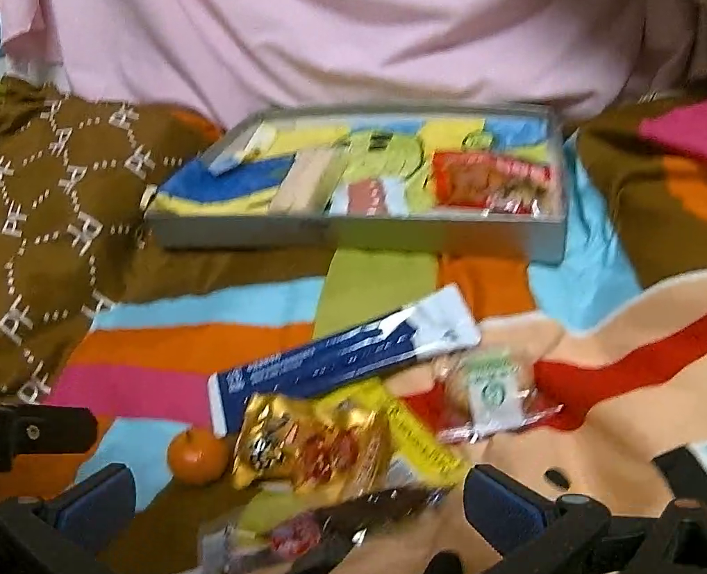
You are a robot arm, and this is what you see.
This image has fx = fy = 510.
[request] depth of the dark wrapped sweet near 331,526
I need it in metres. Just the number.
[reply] 0.211
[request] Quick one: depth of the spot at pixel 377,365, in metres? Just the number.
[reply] 0.304
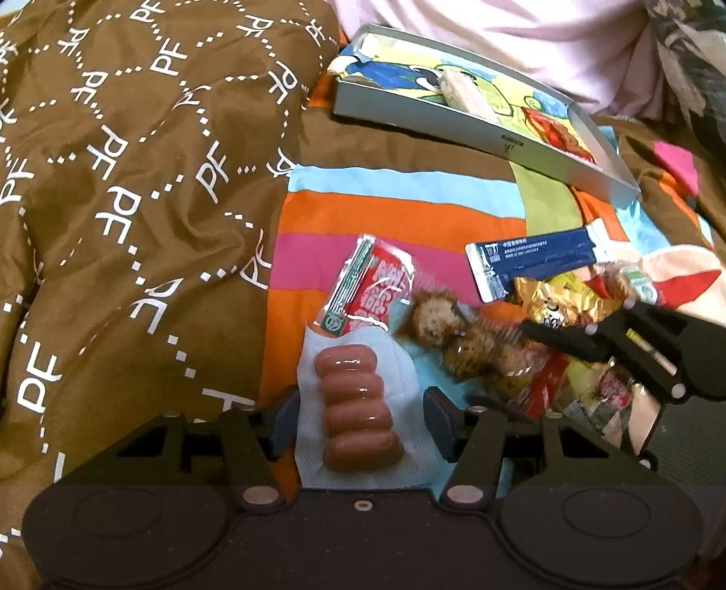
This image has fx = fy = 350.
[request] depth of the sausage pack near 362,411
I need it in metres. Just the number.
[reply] 0.141
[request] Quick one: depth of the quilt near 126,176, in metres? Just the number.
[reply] 0.159
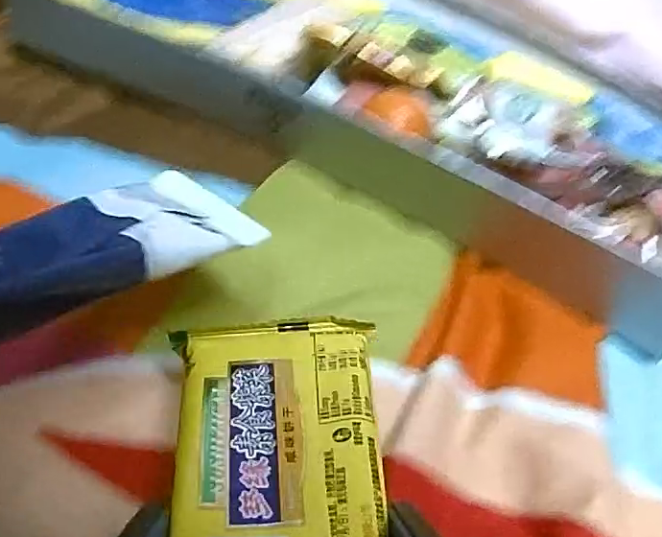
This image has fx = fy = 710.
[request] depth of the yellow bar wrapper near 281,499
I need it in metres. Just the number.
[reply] 0.136
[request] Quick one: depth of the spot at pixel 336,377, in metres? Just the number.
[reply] 0.161
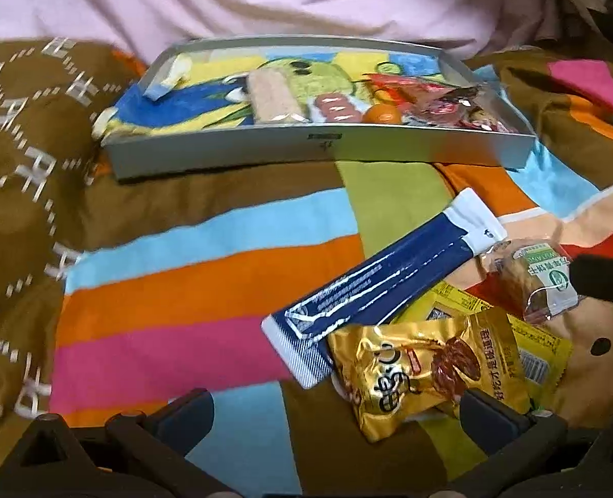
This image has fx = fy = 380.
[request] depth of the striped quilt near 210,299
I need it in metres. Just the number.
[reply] 0.211
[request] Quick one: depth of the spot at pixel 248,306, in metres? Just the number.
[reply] 0.210
